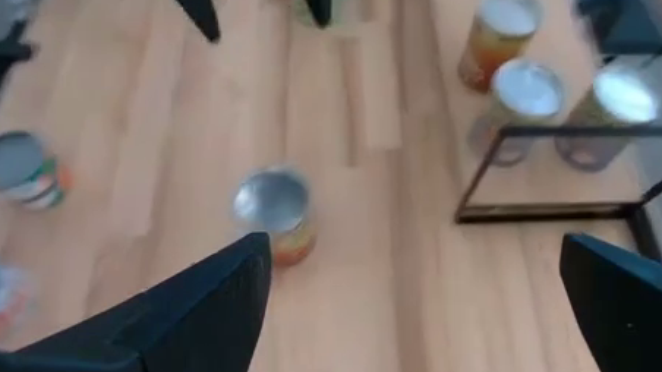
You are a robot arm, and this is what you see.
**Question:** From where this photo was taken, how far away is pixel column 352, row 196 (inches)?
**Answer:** 20.9

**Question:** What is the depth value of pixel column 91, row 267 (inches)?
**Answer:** 19.5

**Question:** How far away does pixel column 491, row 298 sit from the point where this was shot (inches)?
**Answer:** 18.8

